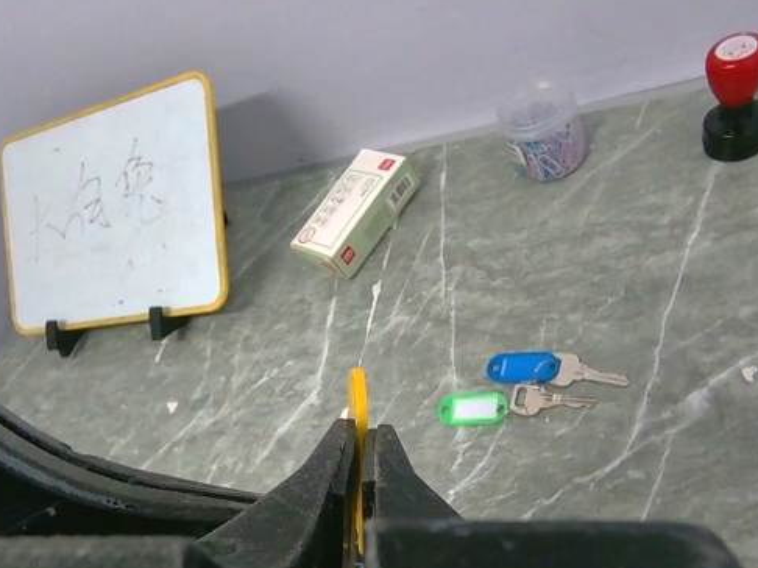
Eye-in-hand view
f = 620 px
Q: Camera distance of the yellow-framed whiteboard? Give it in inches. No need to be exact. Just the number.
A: 23
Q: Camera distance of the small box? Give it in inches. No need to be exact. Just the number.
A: 20
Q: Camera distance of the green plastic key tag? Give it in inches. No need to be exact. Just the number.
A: 16
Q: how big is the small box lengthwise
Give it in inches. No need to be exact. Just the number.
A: 5
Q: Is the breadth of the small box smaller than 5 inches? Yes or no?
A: yes
